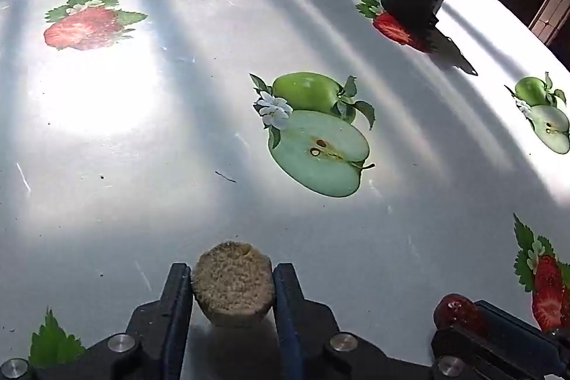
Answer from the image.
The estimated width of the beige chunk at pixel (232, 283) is 2.5 centimeters.
